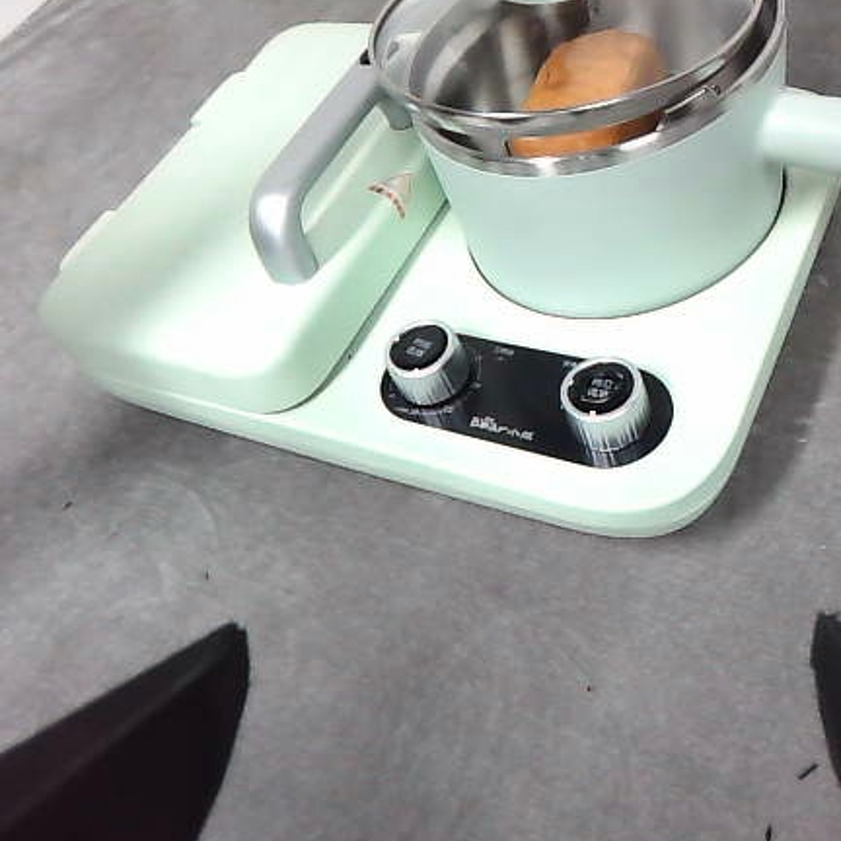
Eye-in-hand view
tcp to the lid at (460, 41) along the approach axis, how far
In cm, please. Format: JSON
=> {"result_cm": 31.5}
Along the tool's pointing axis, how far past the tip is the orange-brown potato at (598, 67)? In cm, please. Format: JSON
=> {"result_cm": 27.8}
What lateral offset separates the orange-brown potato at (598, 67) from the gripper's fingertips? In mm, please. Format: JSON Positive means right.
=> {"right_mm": 27}
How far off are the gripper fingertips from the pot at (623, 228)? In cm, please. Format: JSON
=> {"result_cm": 25.4}
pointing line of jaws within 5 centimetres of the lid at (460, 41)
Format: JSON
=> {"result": false}
